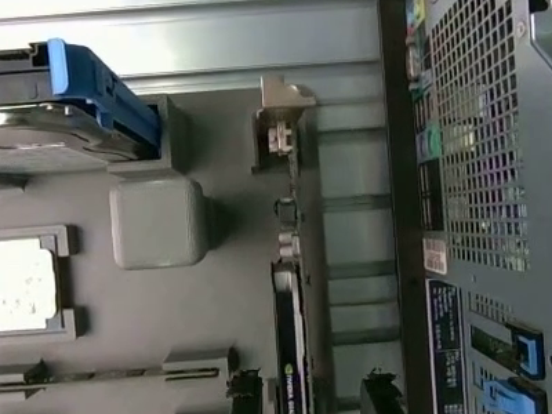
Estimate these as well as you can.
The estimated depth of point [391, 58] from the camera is 0.31 meters.
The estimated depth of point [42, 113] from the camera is 0.17 meters.
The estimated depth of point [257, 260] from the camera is 0.32 meters.
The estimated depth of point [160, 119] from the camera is 0.28 meters.
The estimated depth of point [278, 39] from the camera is 0.33 meters.
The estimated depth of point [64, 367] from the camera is 0.31 meters.
